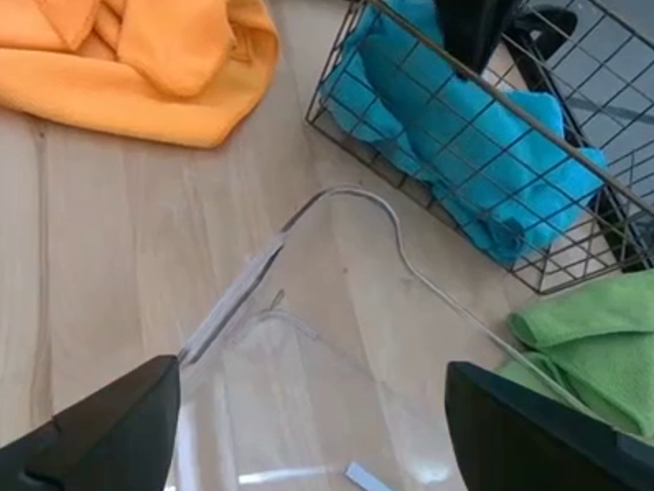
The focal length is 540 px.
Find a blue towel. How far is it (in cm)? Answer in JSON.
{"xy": [404, 107], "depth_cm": 37.4}
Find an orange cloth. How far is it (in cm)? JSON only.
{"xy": [126, 60], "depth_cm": 35.1}
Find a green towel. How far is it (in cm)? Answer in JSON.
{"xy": [635, 340], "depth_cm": 35.8}
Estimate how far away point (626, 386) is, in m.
0.343
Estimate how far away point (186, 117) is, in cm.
35.7
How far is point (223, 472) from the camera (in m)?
0.272
